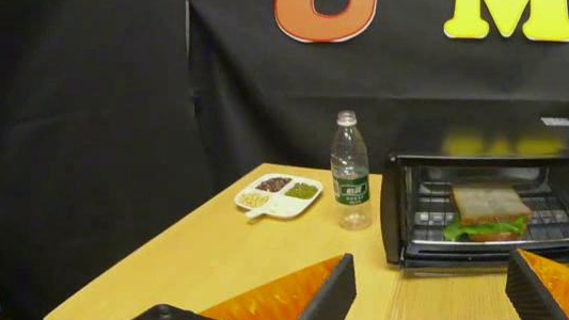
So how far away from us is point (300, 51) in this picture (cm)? roughly 84.2 centimetres
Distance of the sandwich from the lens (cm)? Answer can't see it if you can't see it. roughly 38.8 centimetres
